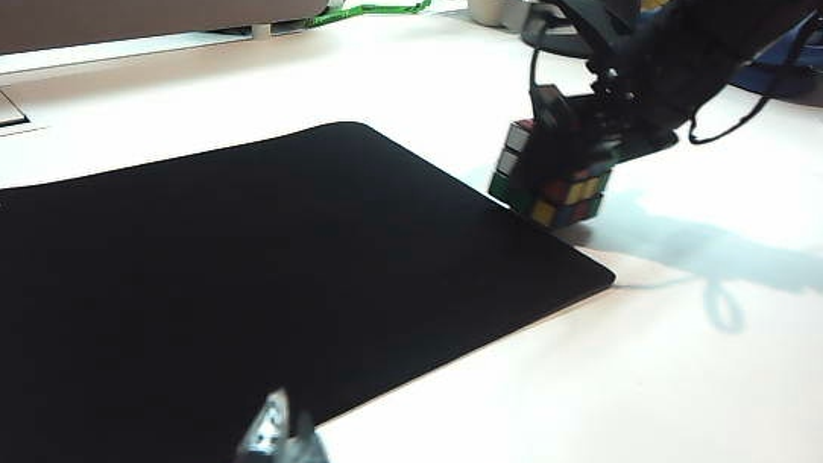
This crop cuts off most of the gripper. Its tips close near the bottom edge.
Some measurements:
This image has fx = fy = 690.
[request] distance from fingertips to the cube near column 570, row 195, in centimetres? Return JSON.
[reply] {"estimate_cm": 37.9}
